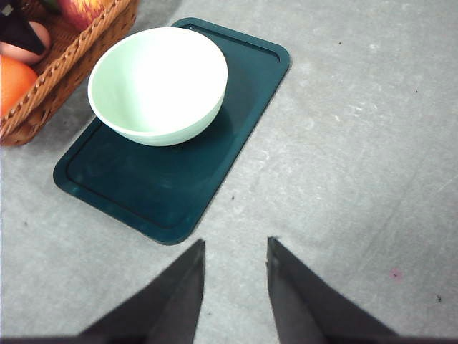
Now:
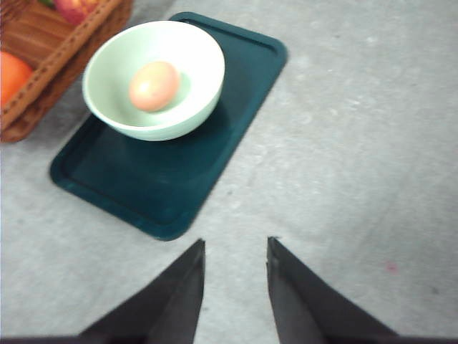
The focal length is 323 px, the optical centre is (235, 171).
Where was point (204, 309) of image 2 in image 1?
[207, 313]
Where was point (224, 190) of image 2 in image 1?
[227, 195]
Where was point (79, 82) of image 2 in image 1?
[84, 87]
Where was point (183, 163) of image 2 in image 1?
[187, 168]
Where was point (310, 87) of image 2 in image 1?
[314, 93]
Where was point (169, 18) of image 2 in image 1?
[173, 23]
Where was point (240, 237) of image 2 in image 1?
[243, 242]
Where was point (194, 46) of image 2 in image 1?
[198, 52]
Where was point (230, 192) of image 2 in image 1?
[233, 197]
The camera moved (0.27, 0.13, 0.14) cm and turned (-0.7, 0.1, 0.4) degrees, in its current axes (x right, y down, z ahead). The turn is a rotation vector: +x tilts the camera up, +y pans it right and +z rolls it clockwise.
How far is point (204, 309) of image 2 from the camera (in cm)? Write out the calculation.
Match in image 1: (207, 313)
Lens distortion: small
With the camera's turn undone = (207, 313) rotated by (0.7, -0.1, -0.4) degrees = (208, 309)
Disparity in x = 208 − 204 = 4 px, too small to triangulate
Depth ≈ 27.5 cm
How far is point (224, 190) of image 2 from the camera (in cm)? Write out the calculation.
Match in image 1: (227, 195)
Lens distortion: small
With the camera's turn undone = (227, 195) rotated by (0.7, -0.1, -0.4) degrees = (227, 191)
Disparity in x = 227 − 224 = 3 px, too small to triangulate
Depth ≈ 32.0 cm
